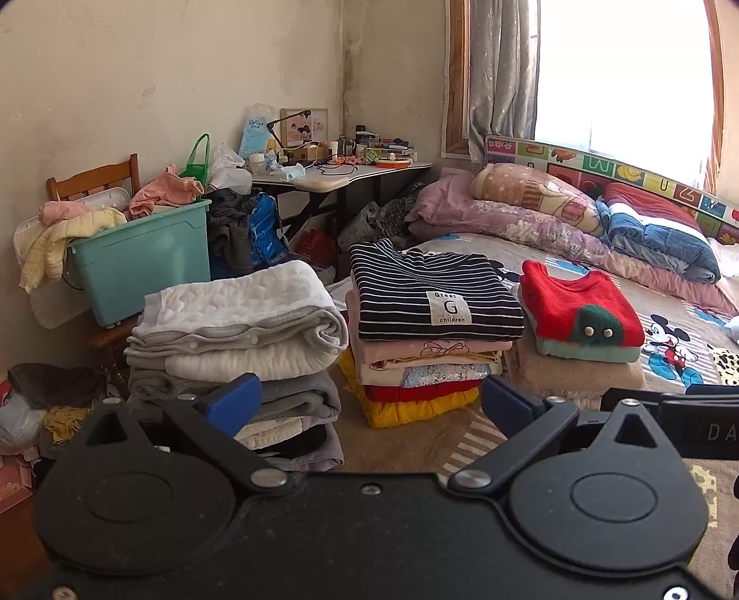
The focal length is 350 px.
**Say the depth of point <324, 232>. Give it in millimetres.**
2061 mm

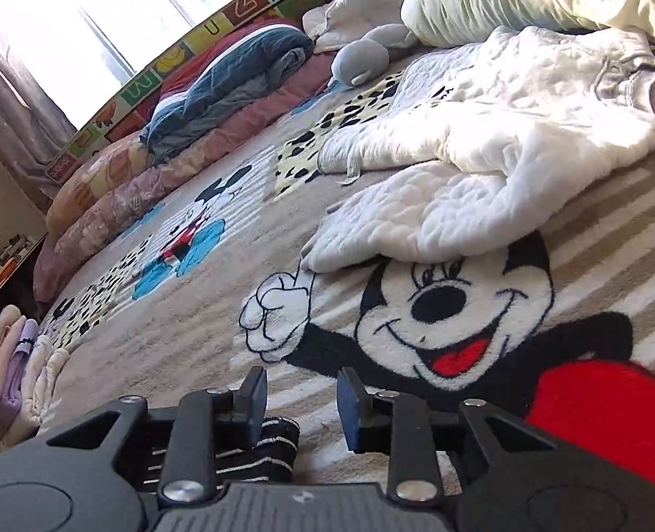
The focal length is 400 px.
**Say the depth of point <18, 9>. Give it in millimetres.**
1050 mm

